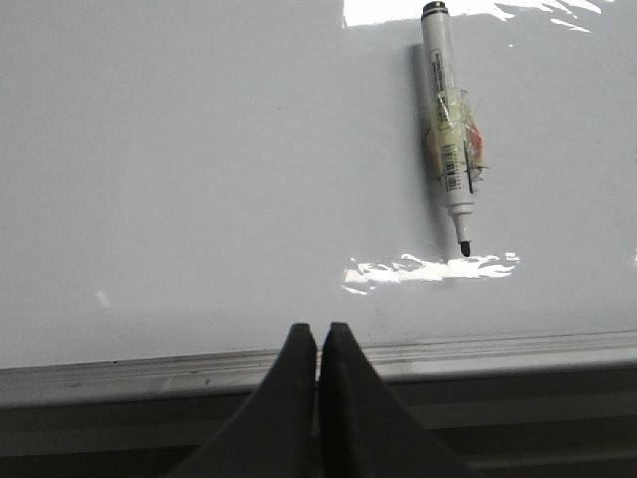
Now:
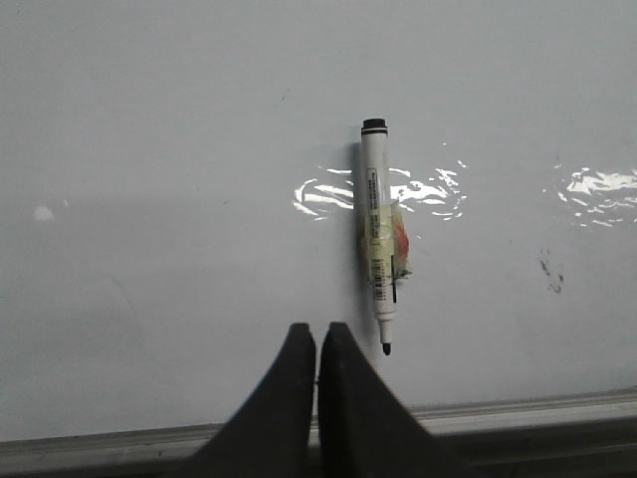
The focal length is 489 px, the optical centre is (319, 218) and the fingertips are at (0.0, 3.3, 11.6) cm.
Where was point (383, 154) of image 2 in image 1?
[447, 34]
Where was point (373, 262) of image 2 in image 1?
[443, 149]
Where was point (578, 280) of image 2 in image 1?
out of view
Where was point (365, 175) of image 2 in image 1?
[428, 61]
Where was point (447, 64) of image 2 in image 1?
out of view
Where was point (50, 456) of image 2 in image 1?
[84, 383]
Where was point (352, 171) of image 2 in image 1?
[412, 73]
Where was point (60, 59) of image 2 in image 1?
out of view
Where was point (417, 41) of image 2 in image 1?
out of view
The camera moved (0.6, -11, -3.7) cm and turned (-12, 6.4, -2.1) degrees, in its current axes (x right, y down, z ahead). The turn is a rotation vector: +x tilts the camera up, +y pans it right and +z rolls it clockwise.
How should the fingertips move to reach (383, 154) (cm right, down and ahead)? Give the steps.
Match in image 1: (447, 34)
Lens distortion: small
With the camera's turn undone = (447, 34) rotated by (12, -6.4, 2.1) degrees = (410, -84)
Parallax in y = -84 - 154 = -238 px
Pixels from centre = -84 - 218 = -302 px
Depth = (focal length * move down - pixels from centre * move ahead) / parallax = (489 * (-11) - (-302) * (-3.7)) / (-238) = (-5379 - 1117.4) / (-238) = -6496.4 / (-238) = 27.3 cm
Right of the camera = (x - centre x) * depth / focal length = (383 - 319) * 27.3 / 489 = 3.6 cm
Down from the camera = (y - centre y) * depth / focal length = (154 - 218) * 27.3 / 489 = -3.6 cm
From the fingertips = (right, down, depth) - fingertips = (3.6, -3.6, 27.3) - (0.0, 3.3, 11.6) = (3.6, -6.9, 15.7) cm
Would the fingertips close on that exact spot? no
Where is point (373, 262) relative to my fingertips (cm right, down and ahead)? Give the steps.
Match in image 1: (443, 149)
Lens distortion: small
With the camera's turn undone = (443, 149) rotated by (12, -6.4, 2.1) degrees = (395, 46)
Parallax in y = 46 - 262 = -216 px
Pixels from centre = 46 - 218 = -172 px
Depth = (focal length * move down - pixels from centre * move ahead) / parallax = (489 * (-11) - (-172) * (-3.7)) / (-216) = (-5379 - 636.4) / (-216) = -6015.4 / (-216) = 27.8 cm
Right of the camera = (x - centre x) * depth / focal length = (373 - 319) * 27.8 / 489 = 3.1 cm
Down from the camera = (y - centre y) * depth / focal length = (262 - 218) * 27.8 / 489 = 2.5 cm
From the fingertips = (right, down, depth) - fingertips = (3.1, 2.5, 27.8) - (0.0, 3.3, 11.6) = (3.1, -0.8, 16.2) cm
Would the fingertips close on that exact spot? no
